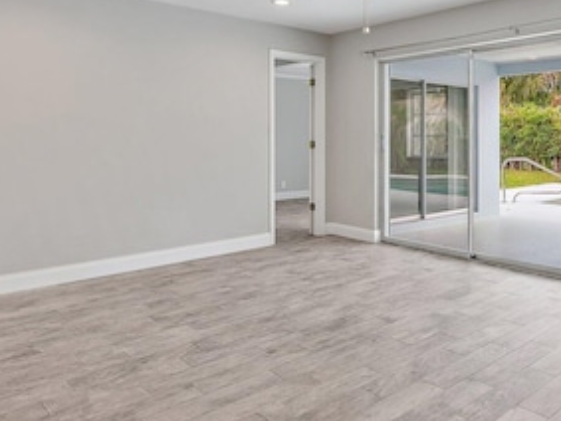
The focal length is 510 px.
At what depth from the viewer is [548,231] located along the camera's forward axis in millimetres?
5937

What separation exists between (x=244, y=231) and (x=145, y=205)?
108 centimetres

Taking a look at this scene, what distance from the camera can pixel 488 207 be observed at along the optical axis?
23.2 feet

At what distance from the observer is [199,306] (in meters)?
4.11

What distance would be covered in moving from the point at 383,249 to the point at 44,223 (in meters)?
3.13

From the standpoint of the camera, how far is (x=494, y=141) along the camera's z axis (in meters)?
6.52

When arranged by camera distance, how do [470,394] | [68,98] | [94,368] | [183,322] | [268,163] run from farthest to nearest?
[268,163] → [68,98] → [183,322] → [94,368] → [470,394]

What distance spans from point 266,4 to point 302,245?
2662 millimetres

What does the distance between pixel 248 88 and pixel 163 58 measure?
93 cm

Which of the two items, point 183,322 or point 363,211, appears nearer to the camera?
point 183,322

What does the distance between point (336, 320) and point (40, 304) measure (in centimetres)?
225

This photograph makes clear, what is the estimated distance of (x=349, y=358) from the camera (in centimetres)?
297

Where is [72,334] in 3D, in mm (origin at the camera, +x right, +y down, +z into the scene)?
(-1215, 734, 3759)

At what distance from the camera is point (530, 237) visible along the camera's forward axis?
5.66 m

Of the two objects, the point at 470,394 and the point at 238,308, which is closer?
the point at 470,394

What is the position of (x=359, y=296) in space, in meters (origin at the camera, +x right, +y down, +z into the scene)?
(0.65, 0.65, 4.04)

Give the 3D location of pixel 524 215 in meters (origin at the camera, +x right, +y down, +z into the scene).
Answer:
(3.67, 0.10, 7.14)

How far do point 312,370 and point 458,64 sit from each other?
15.6ft

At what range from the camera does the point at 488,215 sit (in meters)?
7.08

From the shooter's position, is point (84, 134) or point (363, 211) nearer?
point (84, 134)

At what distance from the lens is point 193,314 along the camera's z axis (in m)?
3.95

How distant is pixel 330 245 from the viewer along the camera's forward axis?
6004 mm

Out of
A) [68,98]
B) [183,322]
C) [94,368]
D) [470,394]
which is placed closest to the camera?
[470,394]
